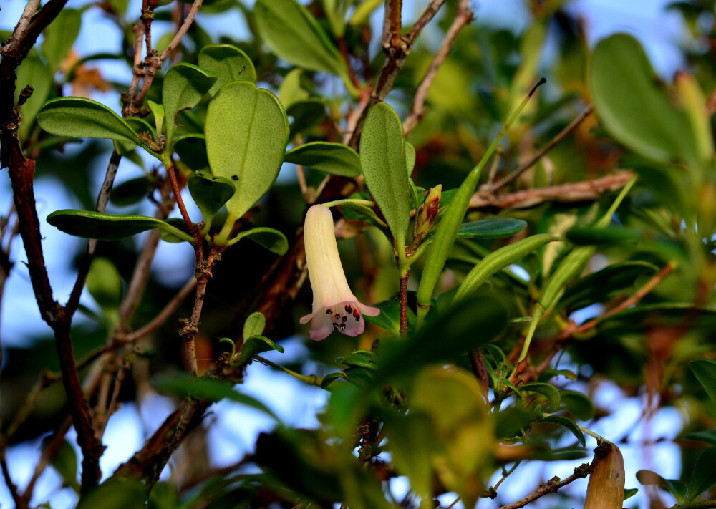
[request] What depth does the camera see the oval green leaf located at (386, 168) at?
a: 35.5 cm b: 19.5 cm
[reply] b
[request] Give an estimate of the overall length of the flower corolla tube.
a: 3.1 cm b: 5.5 cm
[reply] a
[request] Could you tell me the width of the flower bud located at (429, 211)?
[reply] 0.4 cm
[request] I need the actual distance from the flower corolla tube located at (330, 280) to the flower bud located at (429, 211), not the on-screen one.
a: 3.1 cm b: 5.1 cm
[reply] a
[request] What's the camera depth reading for the flower corolla tube?
a: 21.1 cm b: 10.5 cm
[reply] a
[request] The flower bud located at (429, 211) is bigger or the oval green leaf located at (386, 168) is bigger?
a: the flower bud b: the oval green leaf
[reply] b
